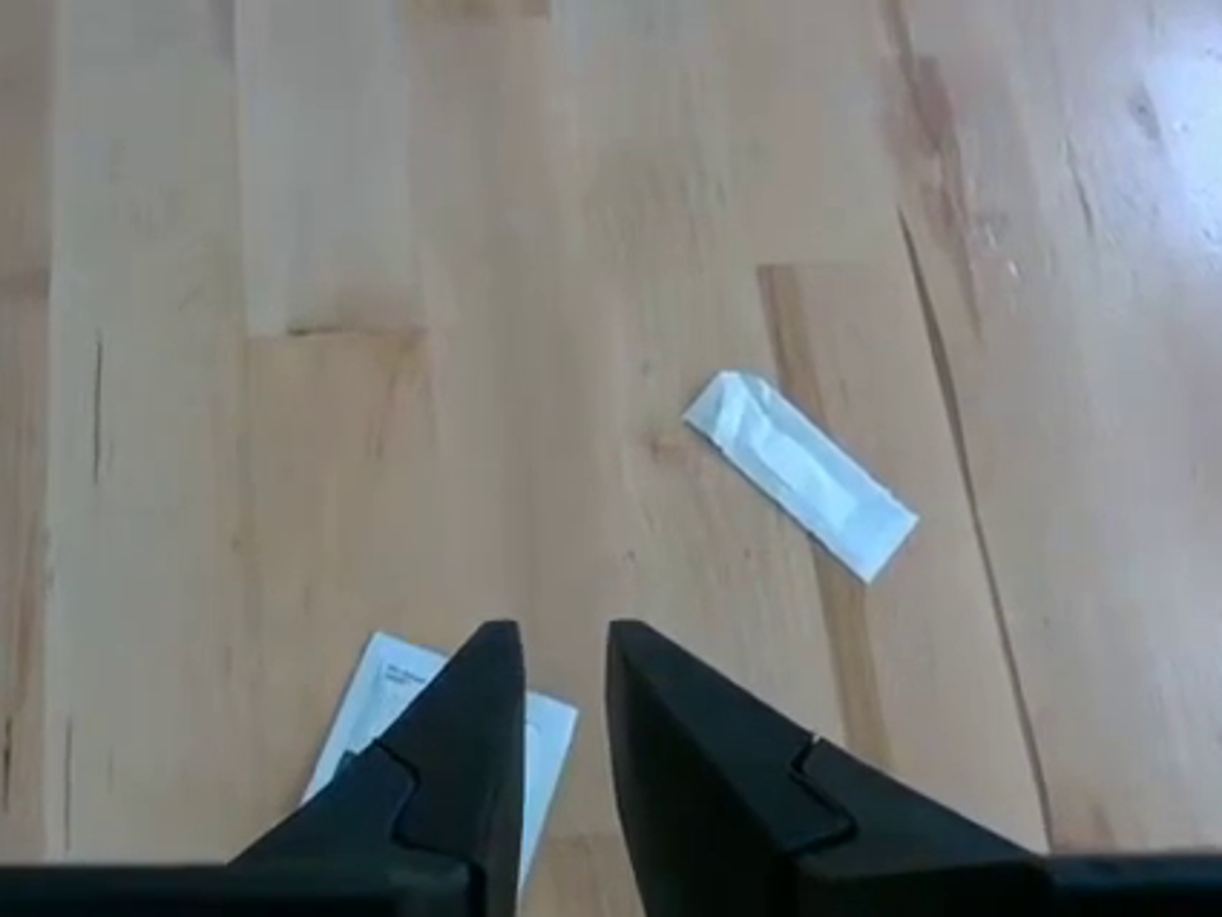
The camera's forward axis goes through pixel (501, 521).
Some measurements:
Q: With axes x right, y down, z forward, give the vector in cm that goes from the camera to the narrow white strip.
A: 7.5, -1.1, 23.1
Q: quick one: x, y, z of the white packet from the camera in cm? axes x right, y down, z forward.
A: -2.5, 3.9, 20.7
